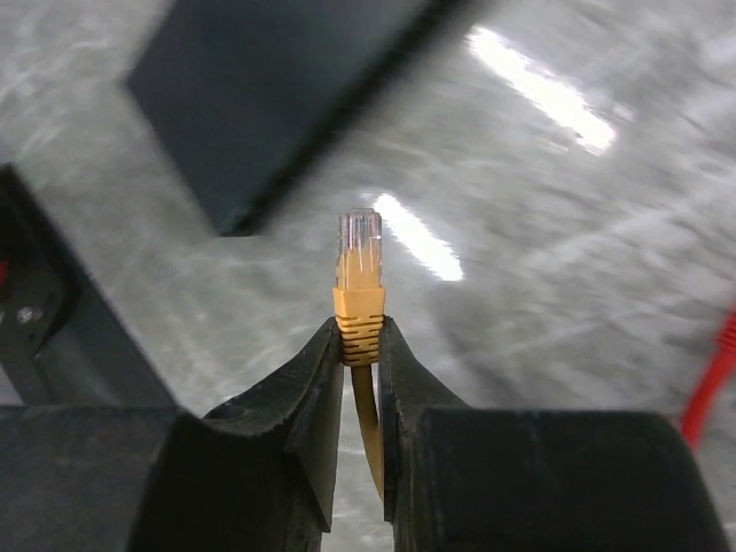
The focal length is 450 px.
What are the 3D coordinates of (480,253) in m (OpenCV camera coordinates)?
(0.040, -0.008, 0.176)

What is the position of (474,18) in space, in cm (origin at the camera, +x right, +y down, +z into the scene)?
(3.7, -9.6, 16.9)

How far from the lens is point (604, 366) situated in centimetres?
16.0

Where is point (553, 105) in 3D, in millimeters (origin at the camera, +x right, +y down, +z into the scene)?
(63, -60, 159)

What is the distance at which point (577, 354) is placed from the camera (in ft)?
0.536

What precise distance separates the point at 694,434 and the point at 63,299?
339 mm

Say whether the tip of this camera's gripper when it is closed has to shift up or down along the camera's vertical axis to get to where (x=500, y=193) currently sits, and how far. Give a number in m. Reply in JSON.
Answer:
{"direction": "up", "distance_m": 0.049}

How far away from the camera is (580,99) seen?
0.156 metres

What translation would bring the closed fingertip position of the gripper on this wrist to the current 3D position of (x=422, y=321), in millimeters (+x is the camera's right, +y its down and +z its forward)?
(25, 1, 40)

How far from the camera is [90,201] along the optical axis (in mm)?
283

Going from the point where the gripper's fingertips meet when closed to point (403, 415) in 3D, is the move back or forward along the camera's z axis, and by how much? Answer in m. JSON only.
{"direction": "back", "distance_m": 0.077}

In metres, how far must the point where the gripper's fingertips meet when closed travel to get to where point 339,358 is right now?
0.025

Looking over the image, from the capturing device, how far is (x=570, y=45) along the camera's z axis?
15.5 centimetres

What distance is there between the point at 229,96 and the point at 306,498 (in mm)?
172

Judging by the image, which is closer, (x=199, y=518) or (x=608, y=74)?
(x=199, y=518)

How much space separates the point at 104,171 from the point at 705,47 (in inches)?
11.86

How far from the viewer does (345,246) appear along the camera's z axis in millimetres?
125

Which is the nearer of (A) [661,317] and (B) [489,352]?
(A) [661,317]

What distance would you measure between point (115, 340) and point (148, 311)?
37mm

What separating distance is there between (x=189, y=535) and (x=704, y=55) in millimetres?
179

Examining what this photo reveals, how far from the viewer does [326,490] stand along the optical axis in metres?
0.098

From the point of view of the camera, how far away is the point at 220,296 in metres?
0.240

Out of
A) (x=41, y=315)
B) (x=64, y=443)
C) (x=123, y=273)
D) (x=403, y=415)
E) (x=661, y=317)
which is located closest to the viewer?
(x=64, y=443)

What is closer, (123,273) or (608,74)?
(608,74)

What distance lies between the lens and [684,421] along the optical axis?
5.62 inches

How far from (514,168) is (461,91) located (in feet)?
0.120

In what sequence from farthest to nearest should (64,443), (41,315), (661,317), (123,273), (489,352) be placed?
(41,315), (123,273), (489,352), (661,317), (64,443)
